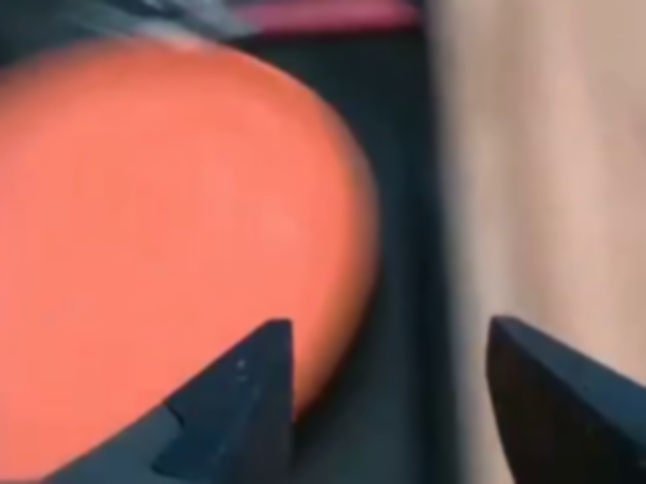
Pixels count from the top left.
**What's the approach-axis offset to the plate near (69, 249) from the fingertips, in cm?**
approximately 20.0 centimetres

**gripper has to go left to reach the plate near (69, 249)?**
yep

